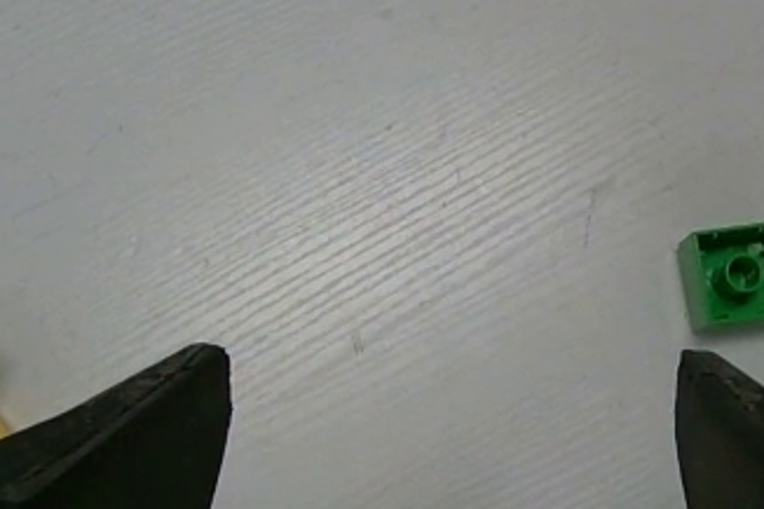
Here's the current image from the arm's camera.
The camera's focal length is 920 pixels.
would 20 cm of forward travel leave the gripper short of the green lego seen at column 737, row 270
A) No B) Yes
Answer: A
Is the target, the green lego seen at column 737, row 270, left or right of where the fingers are?
A) right B) left
Answer: A
